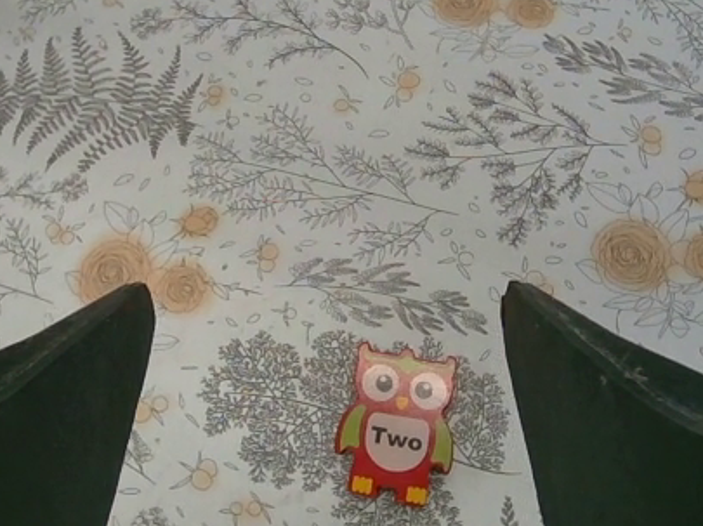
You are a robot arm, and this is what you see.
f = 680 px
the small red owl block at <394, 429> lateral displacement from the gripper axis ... right by 1.2 inches
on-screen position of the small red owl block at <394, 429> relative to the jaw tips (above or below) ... below
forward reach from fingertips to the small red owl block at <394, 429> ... 1.8 inches
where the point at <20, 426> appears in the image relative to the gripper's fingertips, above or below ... below
